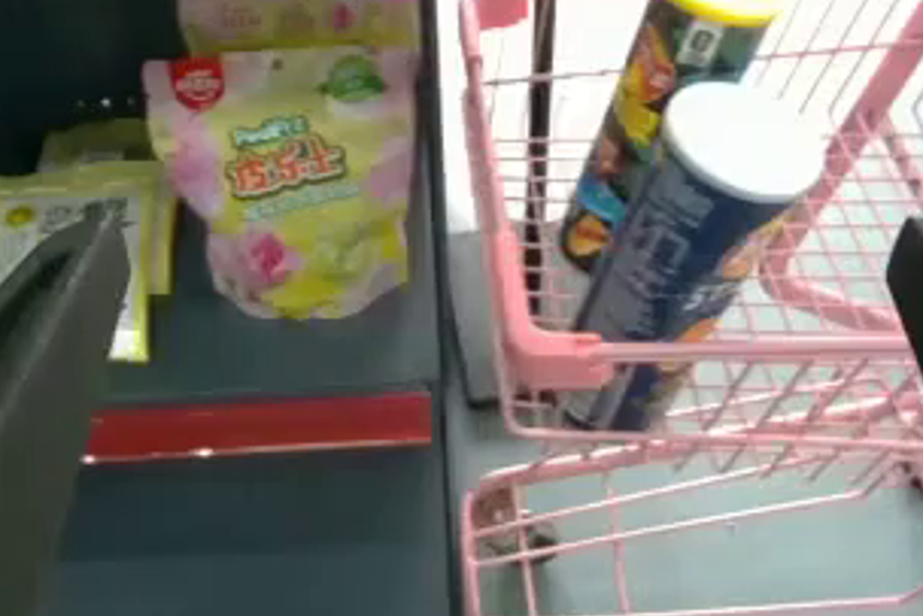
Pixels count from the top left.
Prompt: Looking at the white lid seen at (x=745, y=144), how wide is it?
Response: 6.5 cm

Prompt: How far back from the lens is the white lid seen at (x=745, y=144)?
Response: 41.0 cm

